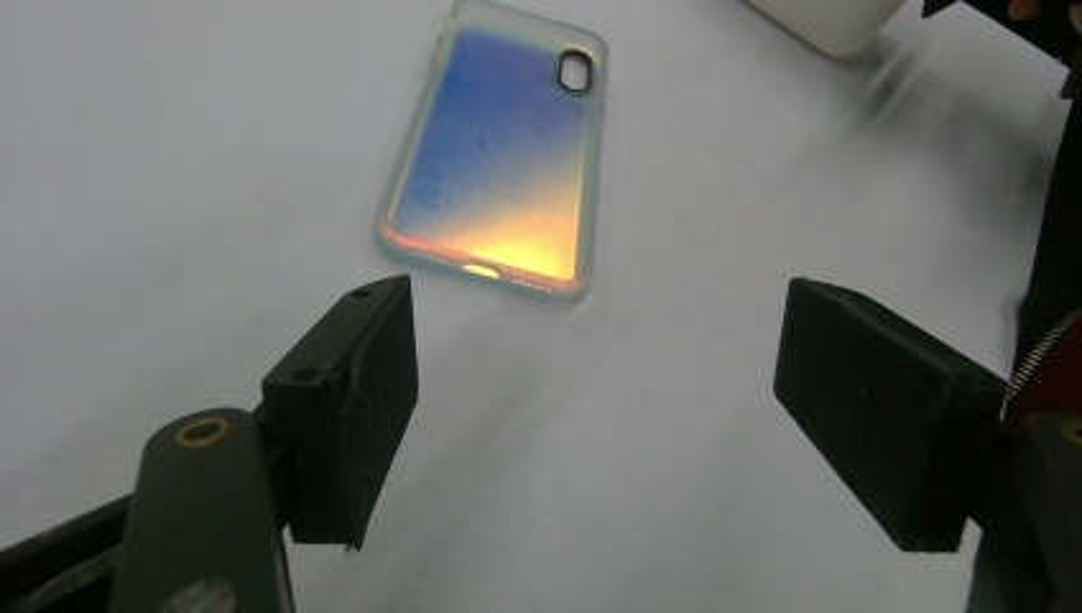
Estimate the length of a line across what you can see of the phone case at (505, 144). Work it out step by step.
Actual size ~ 7.6 cm
Edge pixels: (413, 121), (595, 168)
Size in the image = sqrt((595 - 413)**2 + (168 - 121)**2) = 188 px
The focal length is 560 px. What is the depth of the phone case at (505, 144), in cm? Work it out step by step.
Distance = focal length * actual size / size in the image = 560 * 7.6 / 188 = 22.6 cm
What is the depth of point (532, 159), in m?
0.22
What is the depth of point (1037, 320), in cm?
25.0
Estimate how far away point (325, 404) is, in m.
0.07
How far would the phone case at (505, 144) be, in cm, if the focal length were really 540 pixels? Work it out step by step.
Distance = focal length * actual size / size in the image = 540 * 7.6 / 188 = 21.8 cm
